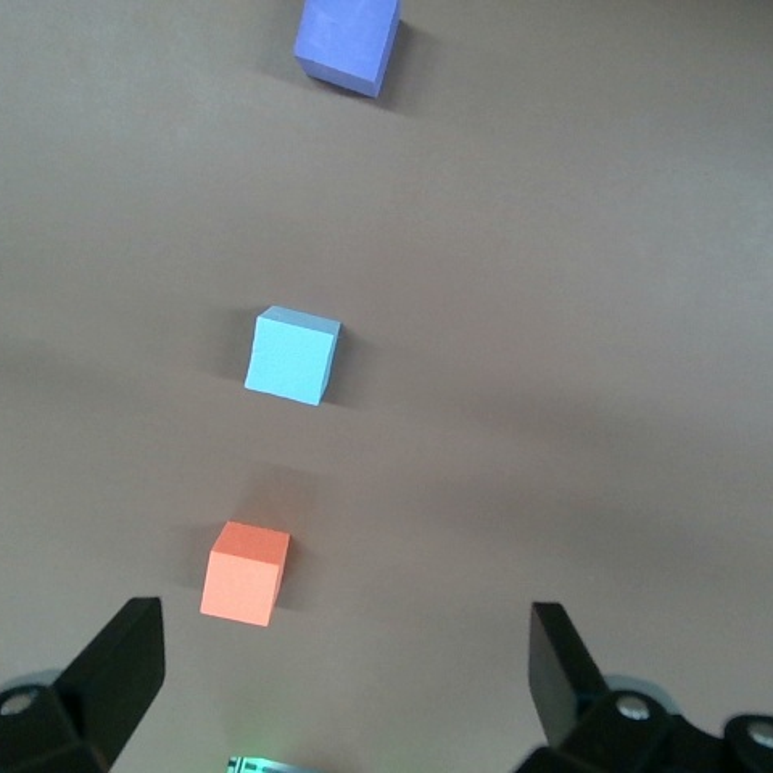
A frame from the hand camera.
To bring the tool in line with the sky-blue block near (295, 342), nudge it left.
To bring the tool in line with the orange block near (248, 554), nudge it left.
To bring the tool in line with the blue block near (345, 36), nudge it left.
